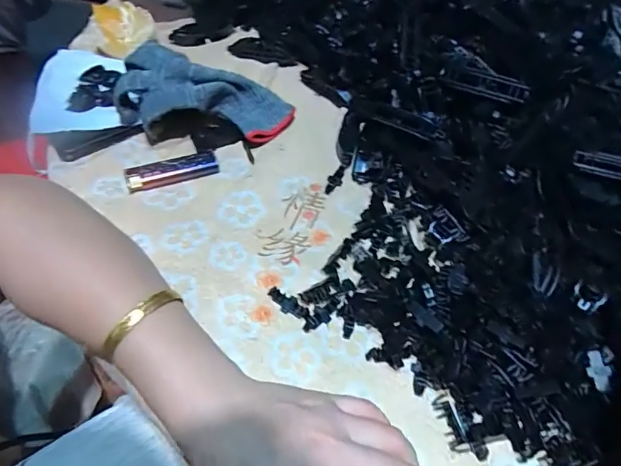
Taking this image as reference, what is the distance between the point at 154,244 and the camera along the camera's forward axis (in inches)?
13.89

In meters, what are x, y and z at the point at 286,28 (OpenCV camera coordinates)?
(-0.029, -0.247, 0.551)

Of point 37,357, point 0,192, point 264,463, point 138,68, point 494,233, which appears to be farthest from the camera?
point 37,357

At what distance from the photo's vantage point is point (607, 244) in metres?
0.339

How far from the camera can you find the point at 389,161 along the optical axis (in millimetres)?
417

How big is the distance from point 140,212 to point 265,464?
23.4cm

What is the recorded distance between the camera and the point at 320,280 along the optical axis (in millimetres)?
350

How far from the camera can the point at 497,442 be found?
29.8 cm

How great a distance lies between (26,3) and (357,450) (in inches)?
43.36

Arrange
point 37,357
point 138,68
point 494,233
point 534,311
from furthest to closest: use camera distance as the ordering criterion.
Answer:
point 37,357
point 138,68
point 494,233
point 534,311

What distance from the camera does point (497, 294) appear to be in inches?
13.07

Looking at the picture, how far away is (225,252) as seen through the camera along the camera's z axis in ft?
1.179

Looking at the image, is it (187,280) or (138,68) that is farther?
(138,68)

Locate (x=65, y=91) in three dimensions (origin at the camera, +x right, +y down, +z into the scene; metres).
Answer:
(-0.242, -0.140, 0.441)

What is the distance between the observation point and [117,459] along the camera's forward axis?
0.980ft

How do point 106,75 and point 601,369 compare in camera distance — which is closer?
point 601,369

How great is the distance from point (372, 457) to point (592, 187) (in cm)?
25.6

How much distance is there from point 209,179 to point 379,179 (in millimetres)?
152

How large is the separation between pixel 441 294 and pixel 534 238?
3.26 inches

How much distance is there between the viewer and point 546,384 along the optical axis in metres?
0.294

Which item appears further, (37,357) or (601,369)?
(37,357)

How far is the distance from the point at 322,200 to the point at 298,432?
22.2 cm

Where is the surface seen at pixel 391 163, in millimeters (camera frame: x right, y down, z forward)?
(72, -63, 417)
